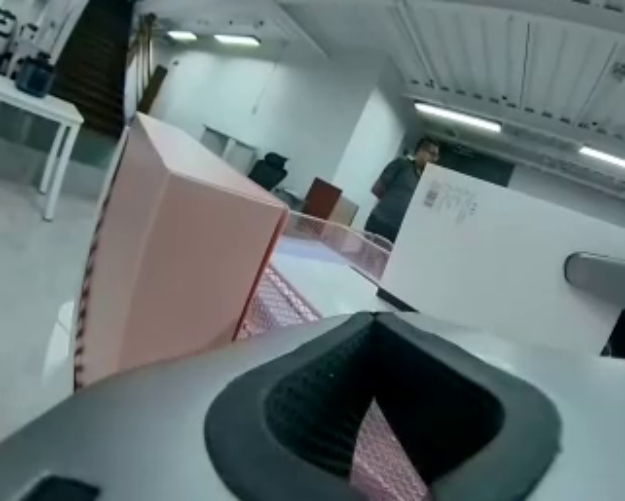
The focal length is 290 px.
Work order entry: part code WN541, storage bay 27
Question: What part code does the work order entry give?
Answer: The part code is WN541.

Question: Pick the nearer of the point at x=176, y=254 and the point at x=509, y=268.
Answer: The point at x=176, y=254

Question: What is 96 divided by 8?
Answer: It's 12.

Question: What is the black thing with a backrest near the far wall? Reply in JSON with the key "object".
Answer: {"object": "office chair"}

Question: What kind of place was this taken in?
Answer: It was taken indoors, in a large room with white walls and strip lights on the ceiling.

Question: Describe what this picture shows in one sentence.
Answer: A tilted wide-angle view from a gripper shows a pinkish box-like object, pink mesh and a white panel up close, with a person standing in a bright room behind them.

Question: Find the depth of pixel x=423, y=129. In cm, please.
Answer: 419 cm

